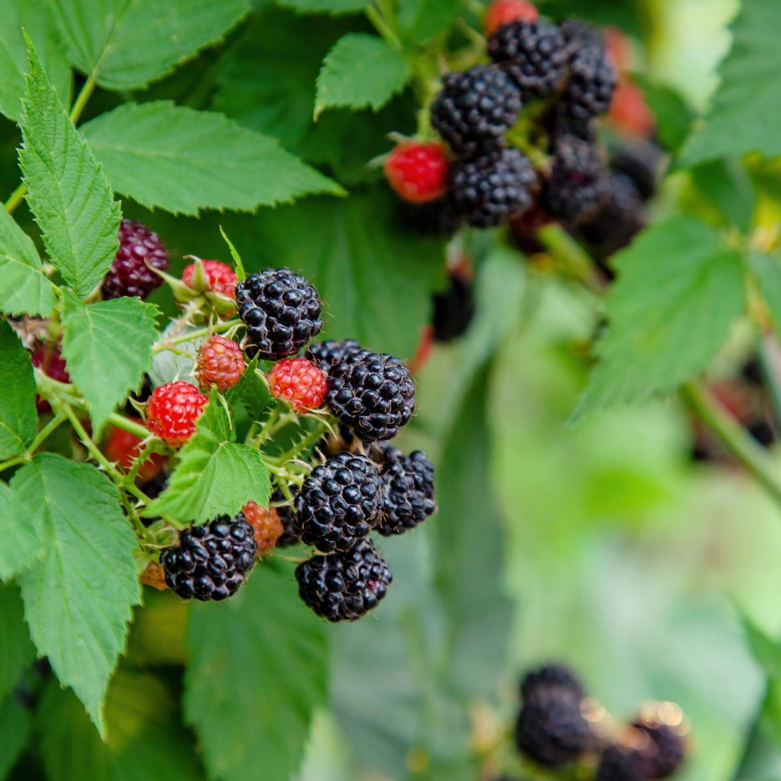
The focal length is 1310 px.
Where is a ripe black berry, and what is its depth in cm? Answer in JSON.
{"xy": [339, 503], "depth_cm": 19.6}
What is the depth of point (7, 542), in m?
0.184
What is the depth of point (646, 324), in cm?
28.1
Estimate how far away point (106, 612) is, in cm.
19.2
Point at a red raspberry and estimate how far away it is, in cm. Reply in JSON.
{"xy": [135, 262], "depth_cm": 21.7}
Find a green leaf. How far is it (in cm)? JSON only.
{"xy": [79, 575], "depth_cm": 19.3}
